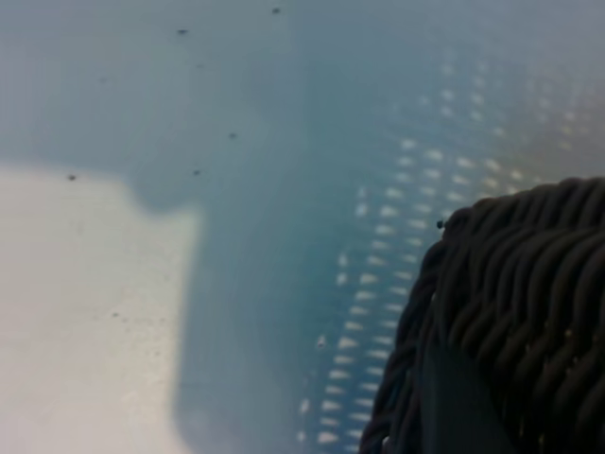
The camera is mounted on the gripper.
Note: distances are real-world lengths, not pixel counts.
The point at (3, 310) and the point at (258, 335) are 0.085 m apart.
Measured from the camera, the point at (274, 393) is 0.195 m away.
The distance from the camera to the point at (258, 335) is 0.188 m.
